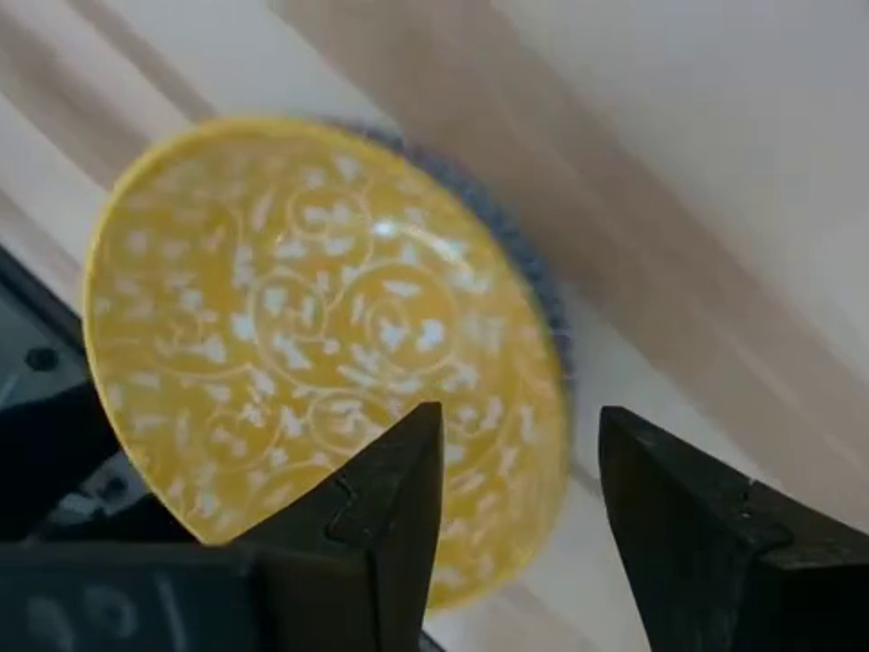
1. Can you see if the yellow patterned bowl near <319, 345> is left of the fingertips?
Yes.
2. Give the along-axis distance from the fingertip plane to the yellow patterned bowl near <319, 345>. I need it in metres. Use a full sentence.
Only counting the approach direction, the yellow patterned bowl near <319, 345> is forward of the fingertip plane by 0.084m.
